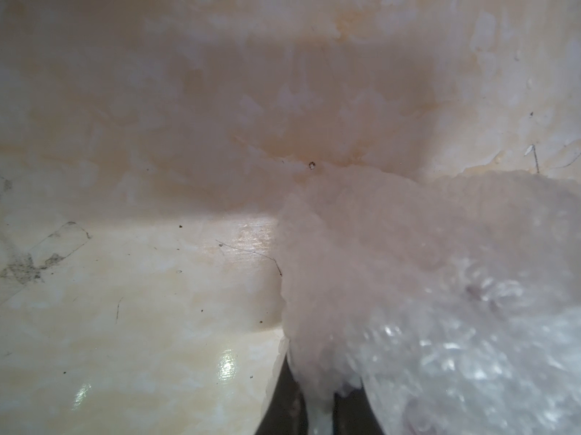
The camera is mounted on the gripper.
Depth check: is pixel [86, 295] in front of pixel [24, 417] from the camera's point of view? Yes.
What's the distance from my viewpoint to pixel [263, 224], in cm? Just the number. 13.8
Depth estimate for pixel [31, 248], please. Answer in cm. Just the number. 12.9
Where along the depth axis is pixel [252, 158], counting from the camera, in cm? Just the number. 12.3
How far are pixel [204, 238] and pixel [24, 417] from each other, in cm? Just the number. 15.6
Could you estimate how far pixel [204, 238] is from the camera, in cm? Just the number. 13.6
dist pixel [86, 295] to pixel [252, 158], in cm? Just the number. 11.2
